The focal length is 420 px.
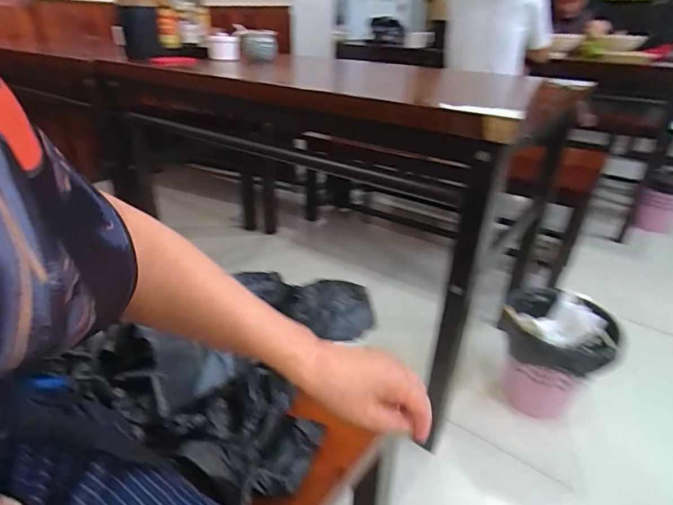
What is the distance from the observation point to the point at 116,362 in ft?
1.761

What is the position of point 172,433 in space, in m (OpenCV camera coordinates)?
(-0.178, 0.196, 0.458)

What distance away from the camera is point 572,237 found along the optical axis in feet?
5.912

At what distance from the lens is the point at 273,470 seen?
1.582 ft

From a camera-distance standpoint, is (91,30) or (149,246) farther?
(91,30)

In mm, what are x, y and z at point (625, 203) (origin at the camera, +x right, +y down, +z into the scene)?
(1566, -264, 2289)

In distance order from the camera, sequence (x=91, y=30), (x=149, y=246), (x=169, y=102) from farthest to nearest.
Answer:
(x=91, y=30), (x=169, y=102), (x=149, y=246)

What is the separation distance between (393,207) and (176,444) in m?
2.071

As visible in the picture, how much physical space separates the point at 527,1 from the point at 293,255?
1.394m

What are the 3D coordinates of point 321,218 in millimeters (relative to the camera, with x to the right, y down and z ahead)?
(-80, -179, 2256)

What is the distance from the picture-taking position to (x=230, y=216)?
231.2cm

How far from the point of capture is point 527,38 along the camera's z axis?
70.24 inches

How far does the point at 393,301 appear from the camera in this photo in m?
1.554

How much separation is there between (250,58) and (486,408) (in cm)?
133.1

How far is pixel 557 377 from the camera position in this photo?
1.008 meters

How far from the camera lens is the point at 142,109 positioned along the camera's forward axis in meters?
1.277

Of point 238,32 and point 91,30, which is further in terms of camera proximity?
point 91,30

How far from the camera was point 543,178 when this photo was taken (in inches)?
53.17

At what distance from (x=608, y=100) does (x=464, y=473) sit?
2.031m

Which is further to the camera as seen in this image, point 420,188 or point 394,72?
point 394,72

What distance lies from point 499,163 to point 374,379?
46.7 cm

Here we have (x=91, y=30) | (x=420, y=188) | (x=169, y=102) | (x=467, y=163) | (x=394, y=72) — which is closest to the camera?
(x=467, y=163)

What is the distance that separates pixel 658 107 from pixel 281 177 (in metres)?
2.035
